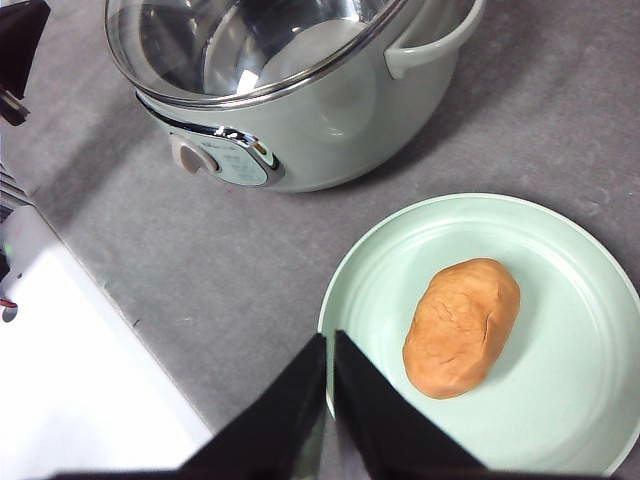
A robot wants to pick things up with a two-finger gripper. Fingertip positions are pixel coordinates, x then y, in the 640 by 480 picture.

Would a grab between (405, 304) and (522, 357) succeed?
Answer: Yes

